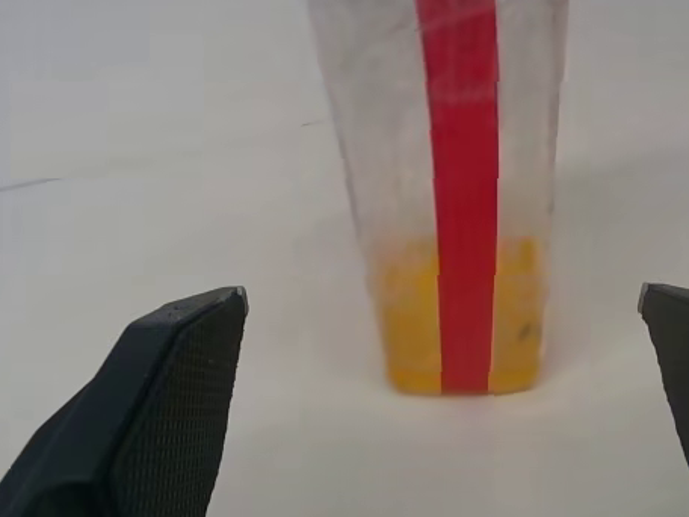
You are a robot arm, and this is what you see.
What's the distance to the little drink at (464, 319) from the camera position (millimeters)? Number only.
143
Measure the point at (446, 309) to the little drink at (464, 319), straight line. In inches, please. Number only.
0.2
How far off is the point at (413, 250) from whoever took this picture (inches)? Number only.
5.2
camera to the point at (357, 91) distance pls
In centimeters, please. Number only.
11.6
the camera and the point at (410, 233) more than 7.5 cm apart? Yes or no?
Yes.
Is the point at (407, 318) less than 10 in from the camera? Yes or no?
Yes.
